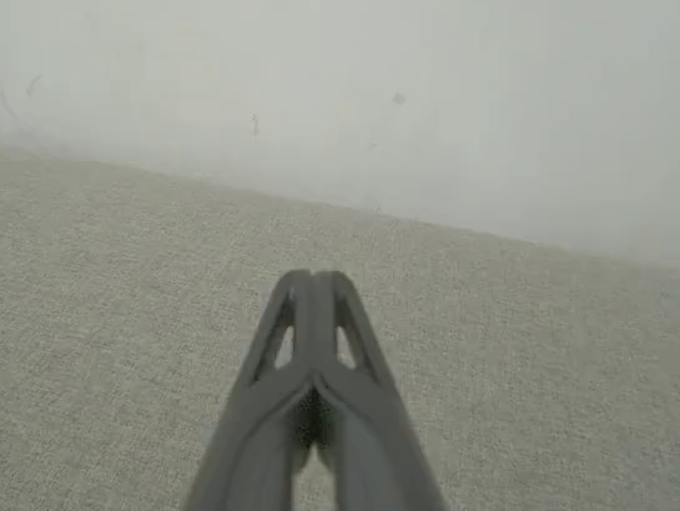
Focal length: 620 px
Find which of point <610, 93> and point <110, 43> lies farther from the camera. Point <110, 43>, it's more distant.
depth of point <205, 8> I'd say 49.8 cm.
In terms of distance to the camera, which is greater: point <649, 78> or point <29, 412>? The farther one is point <649, 78>.
